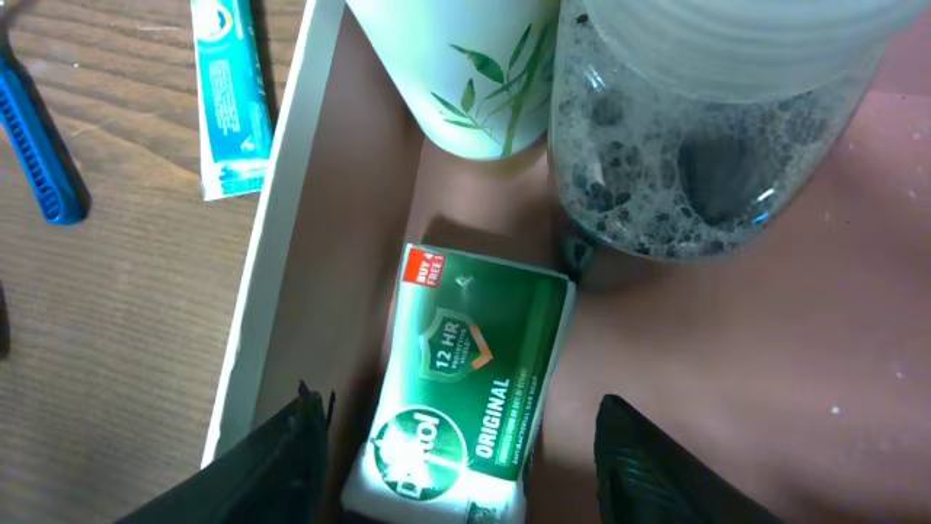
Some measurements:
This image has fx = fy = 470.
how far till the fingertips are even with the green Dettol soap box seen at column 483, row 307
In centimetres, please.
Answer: Approximately 5.3 centimetres
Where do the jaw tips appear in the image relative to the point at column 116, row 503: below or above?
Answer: Above
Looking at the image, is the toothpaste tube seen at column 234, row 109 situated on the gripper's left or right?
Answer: Left
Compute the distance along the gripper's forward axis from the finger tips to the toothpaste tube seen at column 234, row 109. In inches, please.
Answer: Approximately 4.7 inches
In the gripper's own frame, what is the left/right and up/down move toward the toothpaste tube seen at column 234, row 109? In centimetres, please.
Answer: 8.9 centimetres left, 4.8 centimetres up
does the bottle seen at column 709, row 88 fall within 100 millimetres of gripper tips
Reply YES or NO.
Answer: YES
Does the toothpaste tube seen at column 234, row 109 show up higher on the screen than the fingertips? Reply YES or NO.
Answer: YES
